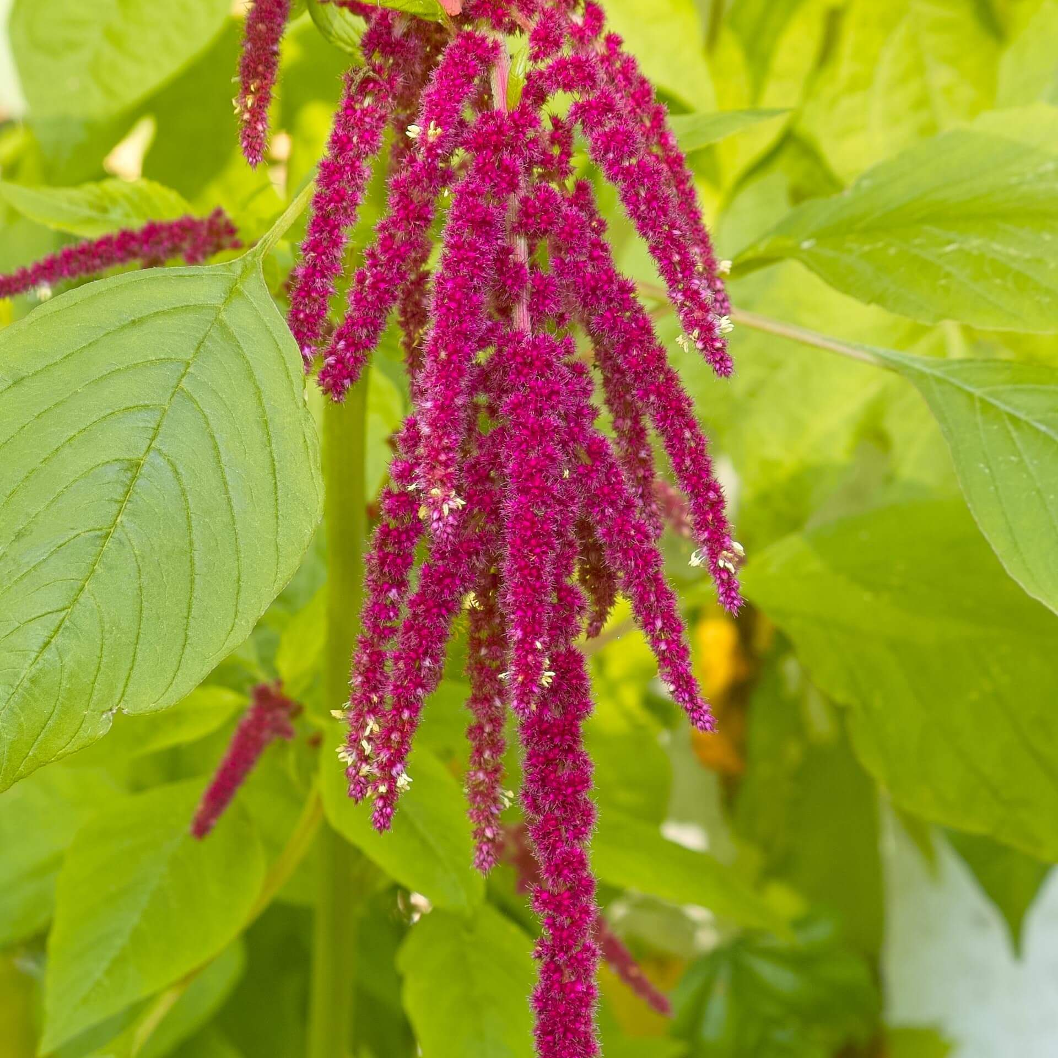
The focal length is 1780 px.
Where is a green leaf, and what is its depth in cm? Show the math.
Location: (145, 905)
Endpoints: (41, 1048), (236, 801)
Size in the image = √((236 − 41)² + (1048 − 801)²) = 315 px
Physical size ≈ 11.0 cm
Depth = focal length × physical size / size in the image = 1780 × 11.0 / 315 = 62.2 cm
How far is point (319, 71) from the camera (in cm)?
86.6
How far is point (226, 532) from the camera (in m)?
0.467
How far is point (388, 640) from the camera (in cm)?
47.2
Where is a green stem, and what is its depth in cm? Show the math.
Location: (803, 335)
Endpoints: (731, 312), (888, 365)
Size in the image = √((888 − 731)² + (365 − 312)²) = 166 px
Physical size ≈ 5.9 cm
Depth = focal length × physical size / size in the image = 1780 × 5.9 / 166 = 63.3 cm
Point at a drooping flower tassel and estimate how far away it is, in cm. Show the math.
Location: (246, 751)
Endpoints: (194, 835), (281, 687)
Size in the image = √((281 − 194)² + (835 − 687)²) = 172 px
Physical size ≈ 6.1 cm
Depth = focal length × physical size / size in the image = 1780 × 6.1 / 172 = 63.1 cm
